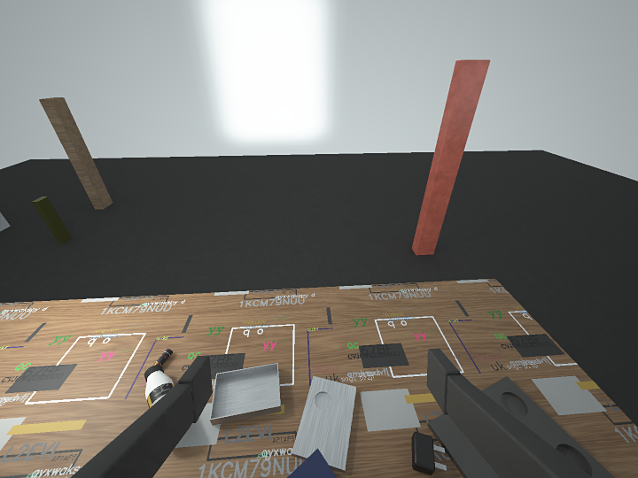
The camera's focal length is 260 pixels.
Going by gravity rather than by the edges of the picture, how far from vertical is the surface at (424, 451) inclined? about 90°
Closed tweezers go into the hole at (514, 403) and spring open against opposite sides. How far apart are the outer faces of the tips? about 4 cm
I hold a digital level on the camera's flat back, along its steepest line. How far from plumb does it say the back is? about 33°
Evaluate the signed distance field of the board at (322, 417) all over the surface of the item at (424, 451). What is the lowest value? about 10 cm
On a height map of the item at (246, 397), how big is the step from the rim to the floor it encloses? about 2 cm
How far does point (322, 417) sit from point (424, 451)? about 16 cm
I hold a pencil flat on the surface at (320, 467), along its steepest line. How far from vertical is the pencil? about 90°
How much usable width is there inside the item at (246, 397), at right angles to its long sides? about 8 cm
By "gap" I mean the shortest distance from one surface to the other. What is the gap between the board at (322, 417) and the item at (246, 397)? about 4 cm
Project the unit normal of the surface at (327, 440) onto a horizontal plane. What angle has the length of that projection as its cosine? about 90°
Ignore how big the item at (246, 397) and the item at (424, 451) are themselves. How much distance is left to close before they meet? about 22 cm
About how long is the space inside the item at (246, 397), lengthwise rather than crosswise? about 11 cm
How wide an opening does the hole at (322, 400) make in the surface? about 3 cm
